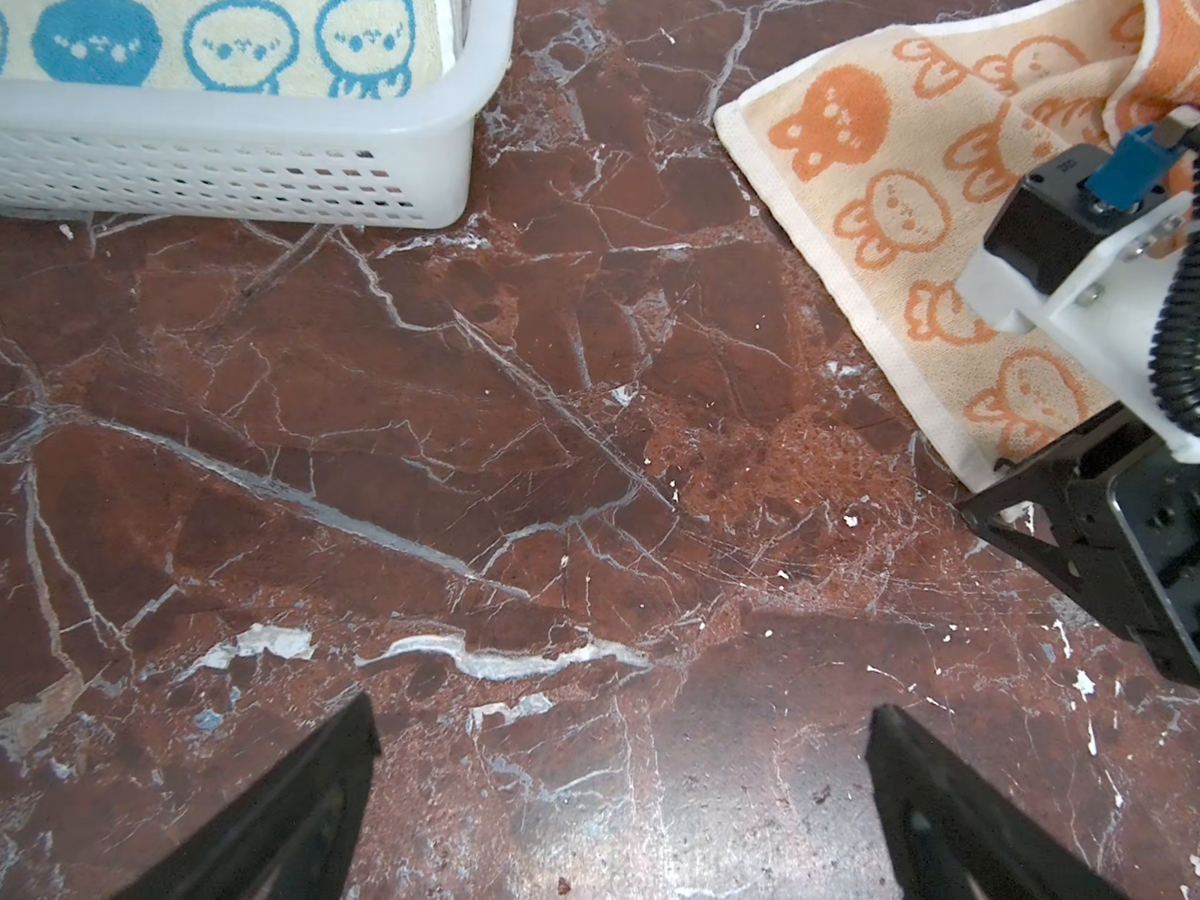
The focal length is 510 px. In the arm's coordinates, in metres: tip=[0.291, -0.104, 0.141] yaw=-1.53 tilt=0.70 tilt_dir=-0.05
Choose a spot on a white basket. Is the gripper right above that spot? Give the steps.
White basket: pixel (274, 139)
Where the gripper would land: (591, 645)
Offset right in the image ≈ -0.098 m
Offset up in the image ≈ 0.146 m
Image right, in the arm's axes = (cos(yaw), sin(yaw)) = (cos(-1.53), sin(-1.53)) = (0.041, -0.999)
Image up, in the arm's axes = (-sin(yaw), cos(yaw)) = (0.999, 0.041)
Move = offset right * image right + offset up * image up = -0.098 * (0.041, -0.999) + 0.146 * (0.999, 0.041) = (0.142, 0.104) m
Goal = tip + move = (0.291, -0.104) + (0.142, 0.104) = (0.433, 0.000) m
Length of the move = sqrt(0.142^2 + 0.104^2) = 0.176 m
Lined up (within 0.02 m)? 0.176 >= 0.02, so no
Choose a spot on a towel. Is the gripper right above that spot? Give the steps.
Towel: pixel (884, 145)
Where the gripper would land: (591, 645)
Offset right in the image ≈ 0.161 m
Offset up in the image ≈ 0.247 m
Image right, in the arm's axes = (cos(yaw), sin(yaw)) = (cos(-1.53), sin(-1.53)) = (0.041, -0.999)
Image up, in the arm's axes = (-sin(yaw), cos(yaw)) = (0.999, 0.041)
Move = offset right * image right + offset up * image up = 0.161 * (0.041, -0.999) + 0.247 * (0.999, 0.041) = (0.253, -0.151) m
Goal = tip + move = (0.291, -0.104) + (0.253, -0.151) = (0.544, -0.255) m
Length of the move = sqrt(0.253^2 + (-0.151)^2) = 0.295 m
Lined up (within 0.02 m)? 0.295 >= 0.02, so no
